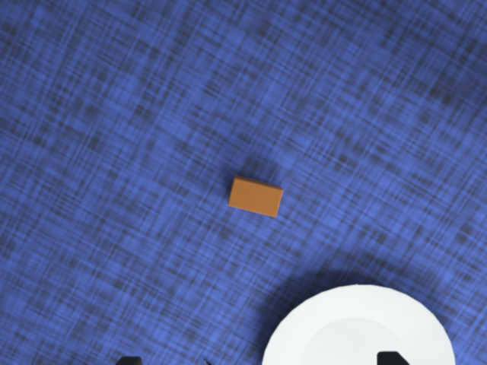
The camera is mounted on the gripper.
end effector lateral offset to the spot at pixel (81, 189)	left by 19.8cm
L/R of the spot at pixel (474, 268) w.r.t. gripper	right
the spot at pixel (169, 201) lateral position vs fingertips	left by 9.7cm
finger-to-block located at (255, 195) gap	27.9cm
